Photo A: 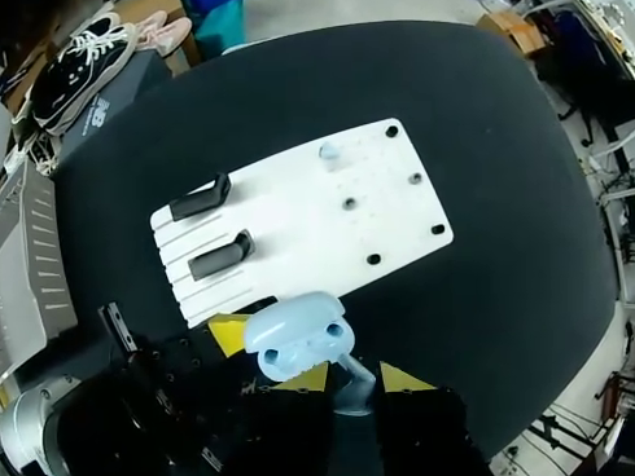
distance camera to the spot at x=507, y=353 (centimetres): 27.8
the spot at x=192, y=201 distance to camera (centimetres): 24.0
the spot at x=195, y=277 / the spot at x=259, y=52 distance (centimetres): 29.2
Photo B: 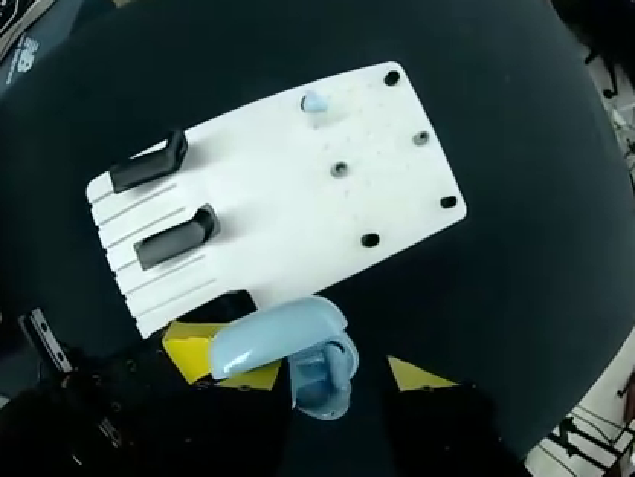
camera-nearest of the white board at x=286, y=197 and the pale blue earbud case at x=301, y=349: pale blue earbud case
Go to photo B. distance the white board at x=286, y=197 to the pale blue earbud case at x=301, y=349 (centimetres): 16.0
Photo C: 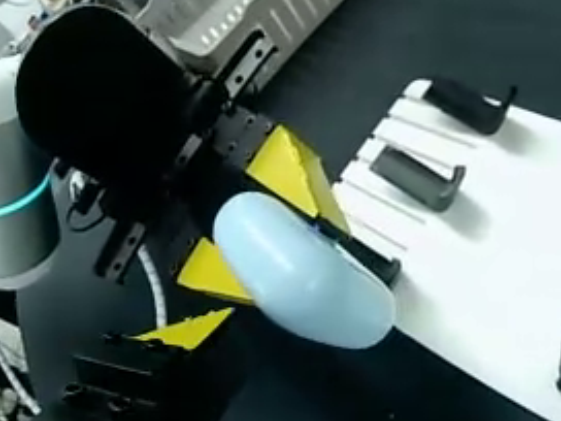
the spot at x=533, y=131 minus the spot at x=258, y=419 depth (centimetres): -3.9
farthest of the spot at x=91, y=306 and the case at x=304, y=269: spot at x=91, y=306
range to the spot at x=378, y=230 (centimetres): 27.2
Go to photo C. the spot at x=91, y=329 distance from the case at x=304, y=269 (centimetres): 41.8
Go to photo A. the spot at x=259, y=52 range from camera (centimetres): 30.0
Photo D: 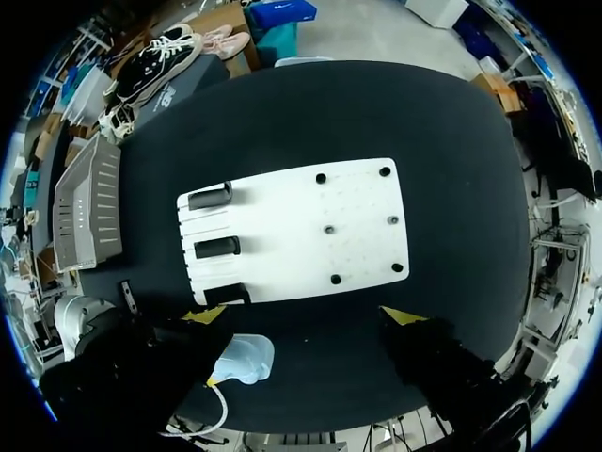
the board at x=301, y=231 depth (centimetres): 23.4
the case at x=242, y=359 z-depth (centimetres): 9.2
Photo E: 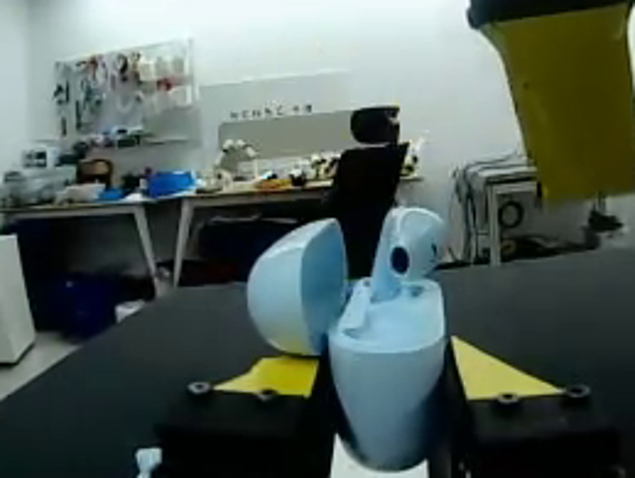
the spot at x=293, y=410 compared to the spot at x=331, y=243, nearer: spot at x=293, y=410
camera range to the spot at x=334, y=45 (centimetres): 297.1
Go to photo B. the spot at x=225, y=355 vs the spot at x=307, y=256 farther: spot at x=307, y=256
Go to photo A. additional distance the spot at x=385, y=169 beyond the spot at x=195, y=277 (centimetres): 5.0
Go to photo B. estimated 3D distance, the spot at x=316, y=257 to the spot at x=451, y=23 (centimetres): 30.0
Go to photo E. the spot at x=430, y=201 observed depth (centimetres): 298.1
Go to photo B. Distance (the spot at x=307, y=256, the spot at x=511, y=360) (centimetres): 25.8
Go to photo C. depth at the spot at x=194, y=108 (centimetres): 18.4
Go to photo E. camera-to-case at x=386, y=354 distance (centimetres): 9.1
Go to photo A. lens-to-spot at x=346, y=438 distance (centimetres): 25.1
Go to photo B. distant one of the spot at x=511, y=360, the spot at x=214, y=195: spot at x=511, y=360
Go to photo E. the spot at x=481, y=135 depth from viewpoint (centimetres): 287.2
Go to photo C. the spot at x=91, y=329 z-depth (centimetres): 43.8
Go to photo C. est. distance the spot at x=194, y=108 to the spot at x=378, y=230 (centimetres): 14.4
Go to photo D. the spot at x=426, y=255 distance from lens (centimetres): 23.9
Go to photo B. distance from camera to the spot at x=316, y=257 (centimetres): 24.9
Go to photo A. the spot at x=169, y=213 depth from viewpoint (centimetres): 26.1
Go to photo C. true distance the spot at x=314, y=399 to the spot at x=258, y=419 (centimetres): 4.7
